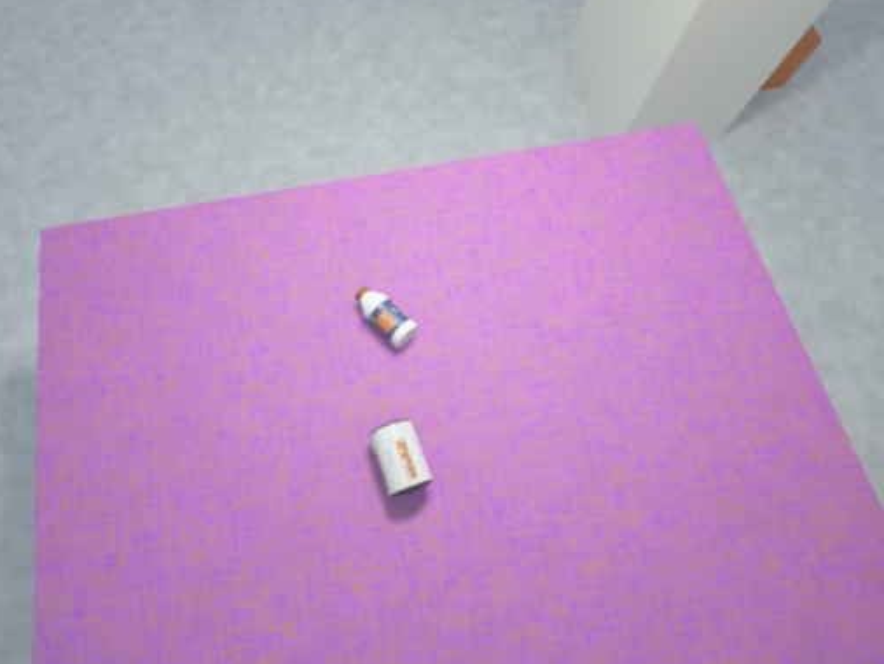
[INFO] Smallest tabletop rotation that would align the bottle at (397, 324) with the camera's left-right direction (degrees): 44
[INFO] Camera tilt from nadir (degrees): 22
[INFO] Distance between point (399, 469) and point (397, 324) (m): 0.254
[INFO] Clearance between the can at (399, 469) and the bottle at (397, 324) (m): 0.137
